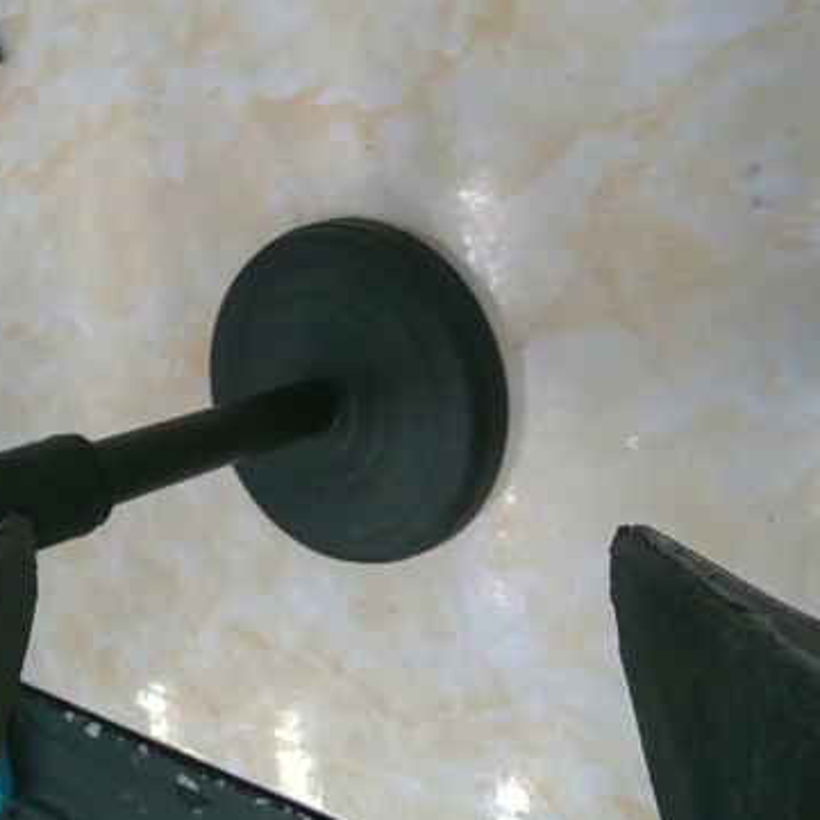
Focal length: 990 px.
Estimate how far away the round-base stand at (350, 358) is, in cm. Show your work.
Physical size ≈ 10.7 cm
Edge pixels: (307, 225), (414, 555)
Size in the image = √((414 − 307)² + (555 − 225)²) = 347 px
Depth = focal length × physical size ÷ size in the image = 990 × 10.7 ÷ 347 = 30.5 cm
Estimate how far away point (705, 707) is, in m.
0.109
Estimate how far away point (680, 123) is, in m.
0.240
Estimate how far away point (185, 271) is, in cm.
35.8
